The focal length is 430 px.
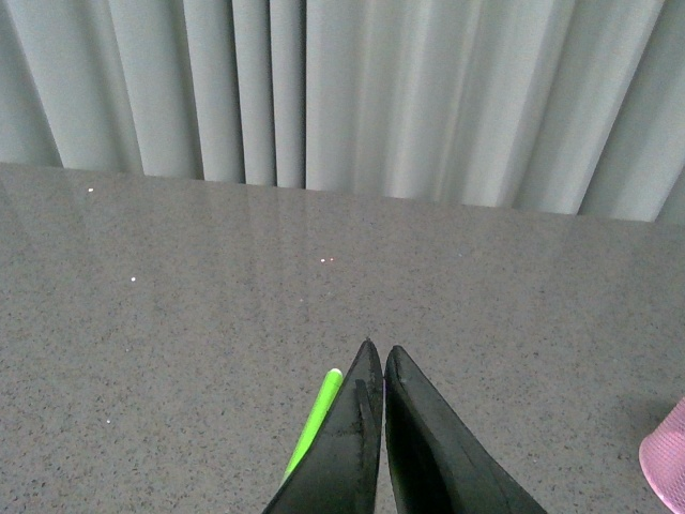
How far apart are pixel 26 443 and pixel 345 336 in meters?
0.267

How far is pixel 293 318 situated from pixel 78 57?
20.94 inches

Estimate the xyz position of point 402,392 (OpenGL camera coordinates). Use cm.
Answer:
(1.1, -2.4, -8.0)

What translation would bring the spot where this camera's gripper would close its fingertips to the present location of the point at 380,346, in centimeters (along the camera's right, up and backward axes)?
(2.8, -5.9, -31.0)

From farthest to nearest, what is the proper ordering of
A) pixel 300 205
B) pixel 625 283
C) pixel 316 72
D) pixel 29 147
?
pixel 29 147
pixel 300 205
pixel 316 72
pixel 625 283

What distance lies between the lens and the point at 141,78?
24.24 inches

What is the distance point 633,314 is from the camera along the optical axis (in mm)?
470

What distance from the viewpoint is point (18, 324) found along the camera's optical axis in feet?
1.357

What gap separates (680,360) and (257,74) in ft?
1.979

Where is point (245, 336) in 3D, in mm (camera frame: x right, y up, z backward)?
(-94, -71, -415)

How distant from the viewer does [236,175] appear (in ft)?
2.302

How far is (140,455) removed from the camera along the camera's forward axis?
0.308 m

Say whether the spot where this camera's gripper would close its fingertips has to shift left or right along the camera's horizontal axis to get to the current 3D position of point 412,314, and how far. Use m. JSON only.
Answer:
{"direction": "right", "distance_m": 0.066}

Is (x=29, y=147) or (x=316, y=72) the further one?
(x=29, y=147)

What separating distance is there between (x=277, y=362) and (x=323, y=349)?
45 millimetres

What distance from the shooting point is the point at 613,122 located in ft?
1.890

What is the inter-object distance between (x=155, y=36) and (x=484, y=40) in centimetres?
45.2

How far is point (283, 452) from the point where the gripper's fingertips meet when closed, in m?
0.251

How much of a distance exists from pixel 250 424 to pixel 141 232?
0.346m

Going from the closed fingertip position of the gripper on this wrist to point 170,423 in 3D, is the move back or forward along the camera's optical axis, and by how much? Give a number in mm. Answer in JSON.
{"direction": "forward", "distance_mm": 230}

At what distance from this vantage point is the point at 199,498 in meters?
0.285

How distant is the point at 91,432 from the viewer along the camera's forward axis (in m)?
0.322

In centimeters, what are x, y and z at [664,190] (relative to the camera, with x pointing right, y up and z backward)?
(47.3, 10.7, -62.2)

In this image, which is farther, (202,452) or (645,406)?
(645,406)

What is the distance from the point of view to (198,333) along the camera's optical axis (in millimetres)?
415

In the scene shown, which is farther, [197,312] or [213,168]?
[213,168]

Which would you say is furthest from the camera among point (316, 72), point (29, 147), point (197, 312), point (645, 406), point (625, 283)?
point (29, 147)
